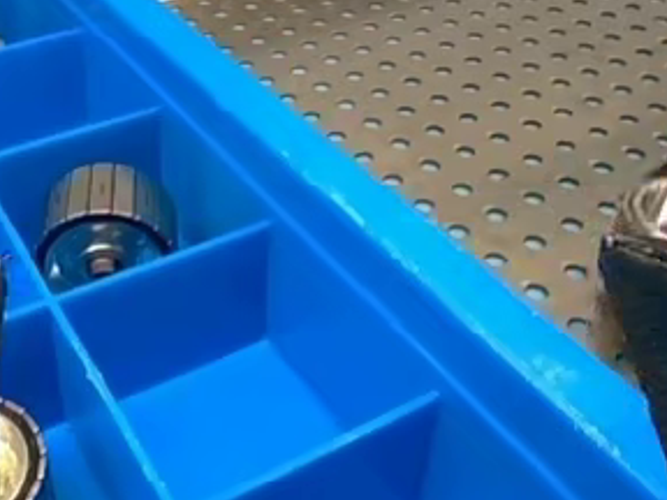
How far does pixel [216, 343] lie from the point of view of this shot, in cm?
20.9 cm.
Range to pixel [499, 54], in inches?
13.9 in.
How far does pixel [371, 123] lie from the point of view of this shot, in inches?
12.2 in.
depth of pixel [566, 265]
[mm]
257 mm.
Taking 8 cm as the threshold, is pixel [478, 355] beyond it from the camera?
Yes.
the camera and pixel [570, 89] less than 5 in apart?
No.
